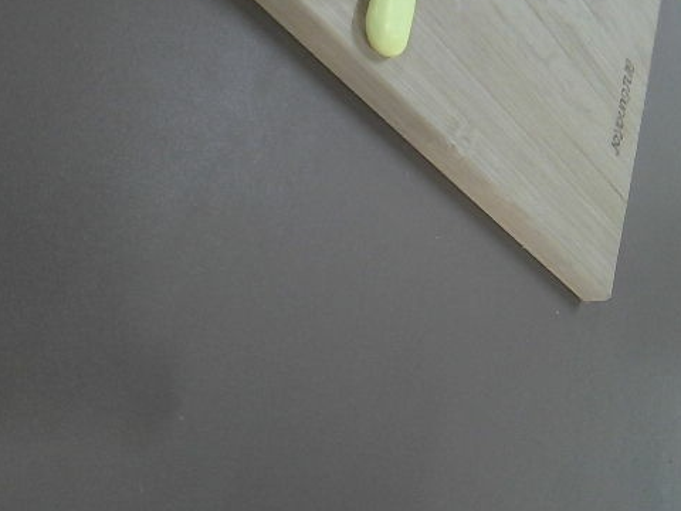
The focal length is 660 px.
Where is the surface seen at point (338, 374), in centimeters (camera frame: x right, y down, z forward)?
(-0.1, 4.6, 25.6)

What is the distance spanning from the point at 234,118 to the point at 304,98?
35 mm

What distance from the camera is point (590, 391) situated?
1.242 ft

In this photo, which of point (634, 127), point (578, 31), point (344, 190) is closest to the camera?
point (344, 190)

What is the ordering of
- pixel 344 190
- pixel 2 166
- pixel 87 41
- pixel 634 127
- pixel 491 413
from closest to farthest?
pixel 2 166 < pixel 87 41 < pixel 344 190 < pixel 491 413 < pixel 634 127

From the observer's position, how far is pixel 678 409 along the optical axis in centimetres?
45.2

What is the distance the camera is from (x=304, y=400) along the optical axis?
24.3cm

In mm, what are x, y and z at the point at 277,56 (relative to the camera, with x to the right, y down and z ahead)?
(-24, -77, 253)

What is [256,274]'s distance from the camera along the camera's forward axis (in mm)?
236

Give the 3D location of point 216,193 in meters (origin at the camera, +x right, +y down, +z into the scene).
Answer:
(-0.043, -0.021, 0.228)

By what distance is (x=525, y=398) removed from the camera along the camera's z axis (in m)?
0.336

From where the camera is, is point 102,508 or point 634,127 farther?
point 634,127

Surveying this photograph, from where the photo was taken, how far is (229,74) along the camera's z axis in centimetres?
23.7

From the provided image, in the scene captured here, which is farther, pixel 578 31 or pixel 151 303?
pixel 578 31

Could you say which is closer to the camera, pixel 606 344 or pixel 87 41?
pixel 87 41

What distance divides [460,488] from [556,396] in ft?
0.295

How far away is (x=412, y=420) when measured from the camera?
0.919ft

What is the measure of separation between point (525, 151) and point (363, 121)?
0.095 m

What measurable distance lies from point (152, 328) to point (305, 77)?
0.386 ft

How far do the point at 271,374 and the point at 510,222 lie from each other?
15.6cm

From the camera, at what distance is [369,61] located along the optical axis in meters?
0.262

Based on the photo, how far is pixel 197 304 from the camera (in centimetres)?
21.8

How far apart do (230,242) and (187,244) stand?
0.055 feet
